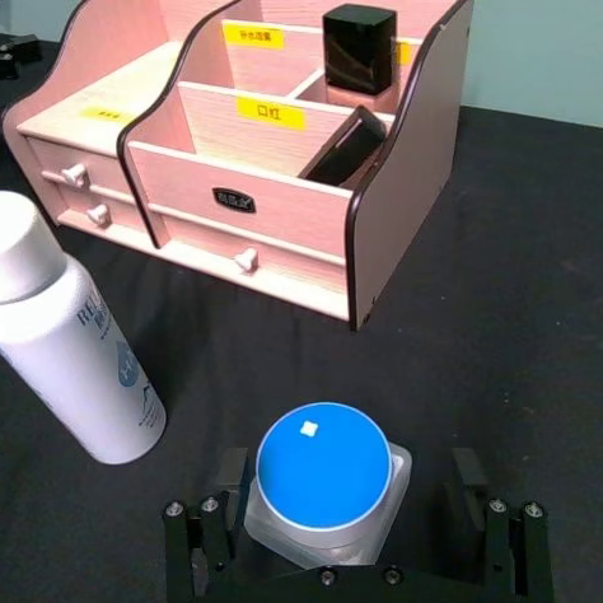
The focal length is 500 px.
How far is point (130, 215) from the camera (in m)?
0.377
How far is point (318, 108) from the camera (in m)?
0.298
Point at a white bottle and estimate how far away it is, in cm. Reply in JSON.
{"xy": [40, 308], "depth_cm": 18.6}
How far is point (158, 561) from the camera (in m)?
0.229
